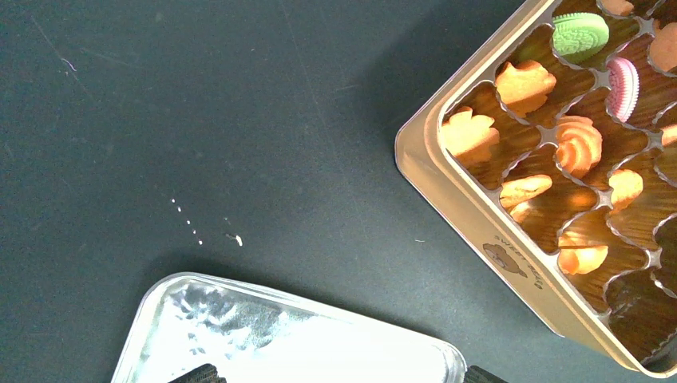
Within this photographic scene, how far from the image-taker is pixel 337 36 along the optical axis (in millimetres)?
203

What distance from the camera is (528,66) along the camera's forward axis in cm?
17.7

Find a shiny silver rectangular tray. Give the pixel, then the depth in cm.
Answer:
[296,344], 19.2 cm

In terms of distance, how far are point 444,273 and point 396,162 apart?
7.4 cm

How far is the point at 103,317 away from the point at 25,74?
5.08 inches

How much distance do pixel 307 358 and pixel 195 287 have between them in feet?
0.24

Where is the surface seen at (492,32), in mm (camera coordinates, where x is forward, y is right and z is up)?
(221, 97, 104)

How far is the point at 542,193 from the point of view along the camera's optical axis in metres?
0.18

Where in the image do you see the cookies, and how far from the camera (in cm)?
(523, 84), 18.1 cm

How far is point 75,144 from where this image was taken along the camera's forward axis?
0.18m

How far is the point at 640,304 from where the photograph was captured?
7.80 inches

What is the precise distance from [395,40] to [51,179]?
202 mm

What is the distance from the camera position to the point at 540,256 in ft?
0.52

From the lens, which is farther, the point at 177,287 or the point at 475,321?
the point at 475,321

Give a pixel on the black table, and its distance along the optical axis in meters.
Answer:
[199,120], 0.188 meters

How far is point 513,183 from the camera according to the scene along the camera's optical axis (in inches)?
6.86

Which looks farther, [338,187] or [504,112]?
[338,187]

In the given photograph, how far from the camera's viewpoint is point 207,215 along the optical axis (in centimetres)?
18.7

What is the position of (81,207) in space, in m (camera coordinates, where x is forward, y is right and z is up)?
(0.176, -0.133, -0.007)
